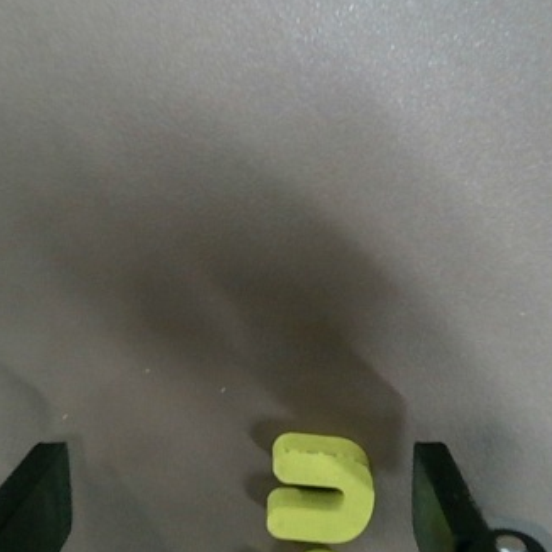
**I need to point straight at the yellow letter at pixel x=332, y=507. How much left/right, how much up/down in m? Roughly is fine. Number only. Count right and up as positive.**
(0.02, 0.00)

